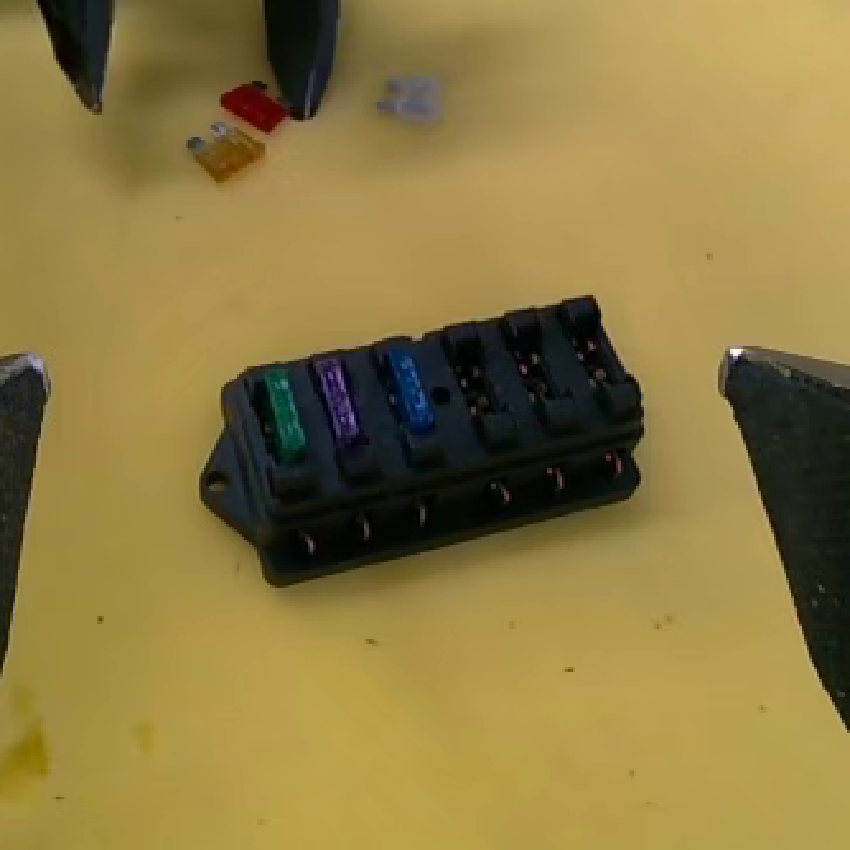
Query: Would cropping away the left half of this picture keep the green fuse at (286, 418) in view?
A) yes B) no
Result: B
Query: Which way should the green fuse at (286, 418) slide to reach the farther side edge of the photo, left or right?
A) right B) left
Result: A
